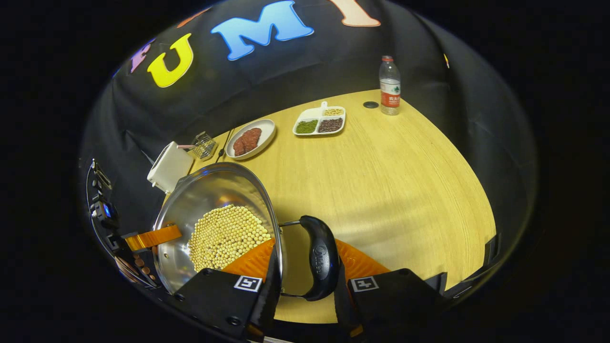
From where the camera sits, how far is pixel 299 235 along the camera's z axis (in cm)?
25.2

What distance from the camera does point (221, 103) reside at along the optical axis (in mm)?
558

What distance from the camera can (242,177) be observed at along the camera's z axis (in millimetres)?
175

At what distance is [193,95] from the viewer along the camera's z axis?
0.481m

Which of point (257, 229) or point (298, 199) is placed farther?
point (298, 199)

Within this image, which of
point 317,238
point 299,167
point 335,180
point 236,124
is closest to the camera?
point 317,238

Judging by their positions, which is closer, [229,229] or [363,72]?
[229,229]

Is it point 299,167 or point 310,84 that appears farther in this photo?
point 310,84

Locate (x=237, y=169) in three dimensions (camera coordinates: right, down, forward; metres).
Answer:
(-0.084, -0.008, 0.173)

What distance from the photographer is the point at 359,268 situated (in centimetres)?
7.7

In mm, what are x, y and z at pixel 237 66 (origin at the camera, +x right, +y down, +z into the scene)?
(-280, -499, 421)

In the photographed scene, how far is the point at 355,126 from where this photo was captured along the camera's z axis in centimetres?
39.7

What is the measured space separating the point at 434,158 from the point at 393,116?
202 millimetres

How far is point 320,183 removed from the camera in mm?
319

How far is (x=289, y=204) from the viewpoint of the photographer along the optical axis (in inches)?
12.34

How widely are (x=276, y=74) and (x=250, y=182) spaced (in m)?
0.569

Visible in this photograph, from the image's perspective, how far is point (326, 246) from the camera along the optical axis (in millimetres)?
93

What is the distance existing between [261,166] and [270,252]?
0.348m

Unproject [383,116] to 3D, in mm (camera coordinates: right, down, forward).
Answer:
(235, -201, 387)

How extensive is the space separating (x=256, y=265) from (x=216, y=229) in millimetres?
158

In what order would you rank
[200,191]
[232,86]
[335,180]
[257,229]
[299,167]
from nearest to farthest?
[257,229] → [200,191] → [335,180] → [299,167] → [232,86]

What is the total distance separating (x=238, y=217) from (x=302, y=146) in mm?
280

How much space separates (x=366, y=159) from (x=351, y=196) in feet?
0.339
